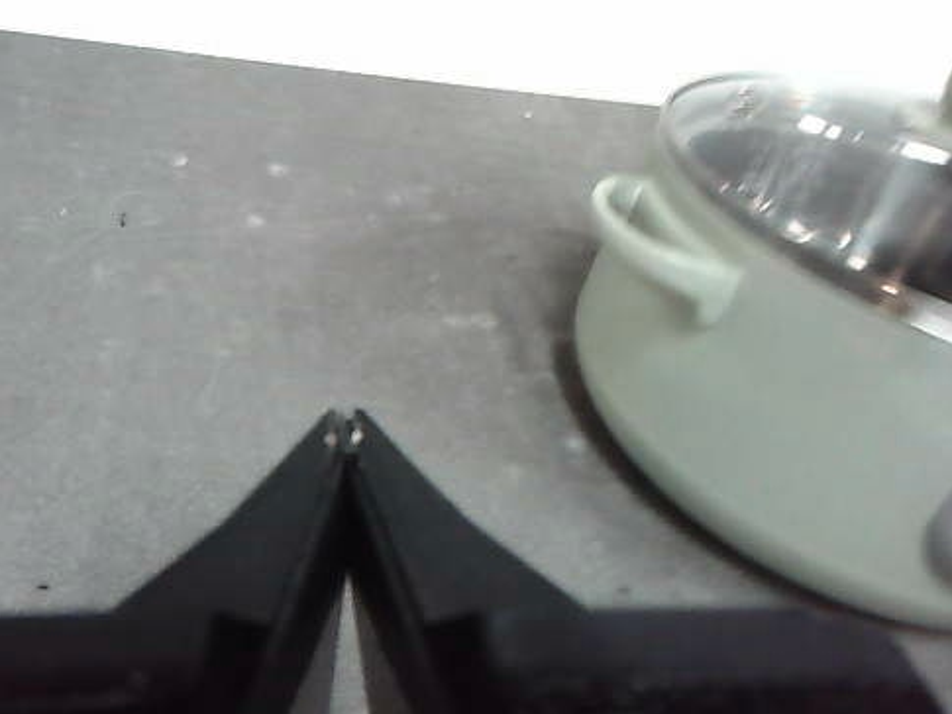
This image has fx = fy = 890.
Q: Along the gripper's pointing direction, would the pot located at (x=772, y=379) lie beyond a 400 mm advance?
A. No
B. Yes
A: A.
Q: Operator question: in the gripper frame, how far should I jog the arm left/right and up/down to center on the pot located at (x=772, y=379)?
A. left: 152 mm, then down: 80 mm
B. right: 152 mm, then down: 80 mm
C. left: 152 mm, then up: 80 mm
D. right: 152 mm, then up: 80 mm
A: B.
